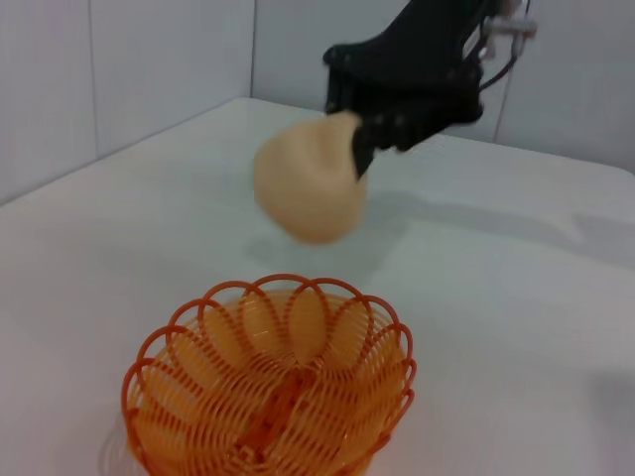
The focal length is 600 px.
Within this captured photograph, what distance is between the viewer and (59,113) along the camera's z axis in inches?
22.58

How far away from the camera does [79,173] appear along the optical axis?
61.3 centimetres

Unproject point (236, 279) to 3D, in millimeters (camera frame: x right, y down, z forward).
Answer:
(-58, 30, 471)

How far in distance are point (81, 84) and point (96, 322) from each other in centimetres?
29.3

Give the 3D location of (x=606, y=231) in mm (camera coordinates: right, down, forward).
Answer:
(316, -10, 653)

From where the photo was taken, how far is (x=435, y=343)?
42.7 cm

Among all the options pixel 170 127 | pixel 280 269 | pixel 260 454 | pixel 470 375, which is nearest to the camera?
pixel 260 454

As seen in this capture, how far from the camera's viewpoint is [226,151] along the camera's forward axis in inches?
28.65

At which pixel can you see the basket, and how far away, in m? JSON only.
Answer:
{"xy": [274, 388], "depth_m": 0.363}

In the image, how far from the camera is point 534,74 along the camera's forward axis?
2.783ft

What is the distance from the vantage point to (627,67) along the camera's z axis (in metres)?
0.81

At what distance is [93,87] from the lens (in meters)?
0.61

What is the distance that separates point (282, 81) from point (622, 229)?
0.53 m

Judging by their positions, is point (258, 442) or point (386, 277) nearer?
point (258, 442)

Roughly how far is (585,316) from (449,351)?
141mm

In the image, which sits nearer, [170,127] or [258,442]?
[258,442]

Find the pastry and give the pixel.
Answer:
(310, 189)

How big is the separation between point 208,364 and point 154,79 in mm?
443

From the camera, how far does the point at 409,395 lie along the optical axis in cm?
37.2
